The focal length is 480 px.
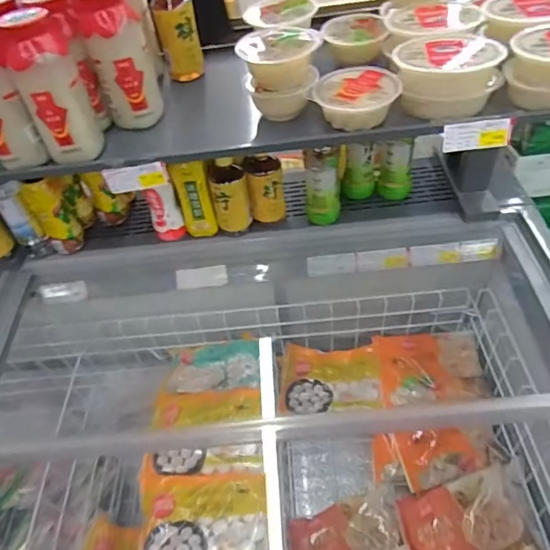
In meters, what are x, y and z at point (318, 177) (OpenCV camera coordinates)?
(0.077, -0.173, 0.840)

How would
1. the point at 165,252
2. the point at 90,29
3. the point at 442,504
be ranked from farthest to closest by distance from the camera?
the point at 165,252, the point at 442,504, the point at 90,29

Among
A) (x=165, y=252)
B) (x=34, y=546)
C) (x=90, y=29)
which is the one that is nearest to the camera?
(x=90, y=29)

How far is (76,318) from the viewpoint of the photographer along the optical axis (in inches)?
39.63

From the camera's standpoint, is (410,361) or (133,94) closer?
(133,94)

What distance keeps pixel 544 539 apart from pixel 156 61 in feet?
3.533

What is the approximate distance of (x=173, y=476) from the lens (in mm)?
859

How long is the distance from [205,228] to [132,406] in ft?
1.807

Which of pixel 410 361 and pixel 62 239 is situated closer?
pixel 62 239

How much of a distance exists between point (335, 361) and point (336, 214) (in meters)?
0.344

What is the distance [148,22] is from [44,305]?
1.934 feet

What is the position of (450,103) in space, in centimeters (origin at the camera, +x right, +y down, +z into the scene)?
(26.1, -25.5, 70.7)

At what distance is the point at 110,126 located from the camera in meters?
0.775

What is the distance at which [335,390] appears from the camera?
104.3 cm

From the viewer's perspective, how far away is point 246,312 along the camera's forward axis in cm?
100.7

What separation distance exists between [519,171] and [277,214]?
597 mm

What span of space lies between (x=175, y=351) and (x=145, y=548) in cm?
39.7

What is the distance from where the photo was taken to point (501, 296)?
0.930 meters

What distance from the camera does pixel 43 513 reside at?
117.6 centimetres

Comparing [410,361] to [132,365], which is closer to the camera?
[410,361]

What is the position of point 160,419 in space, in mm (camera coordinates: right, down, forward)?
(-217, 275, 906)

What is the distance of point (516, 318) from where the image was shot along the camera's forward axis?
34.59 inches

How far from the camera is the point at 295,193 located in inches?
39.08
